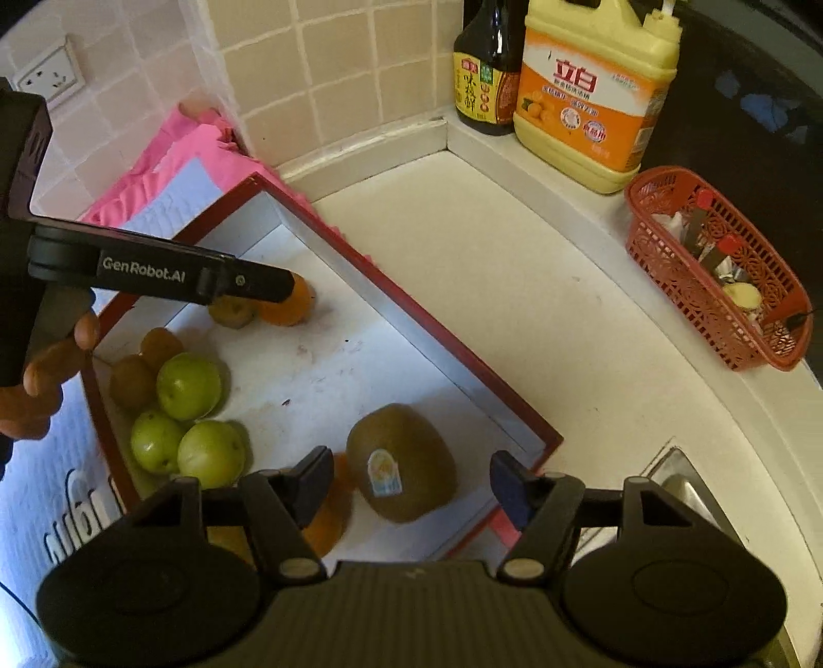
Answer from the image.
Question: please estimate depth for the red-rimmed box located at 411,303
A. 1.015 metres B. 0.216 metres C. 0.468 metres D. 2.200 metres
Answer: B. 0.216 metres

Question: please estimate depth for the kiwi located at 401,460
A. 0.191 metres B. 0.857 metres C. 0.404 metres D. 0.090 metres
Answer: A. 0.191 metres

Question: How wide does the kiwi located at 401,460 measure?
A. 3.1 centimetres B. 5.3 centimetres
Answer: B. 5.3 centimetres

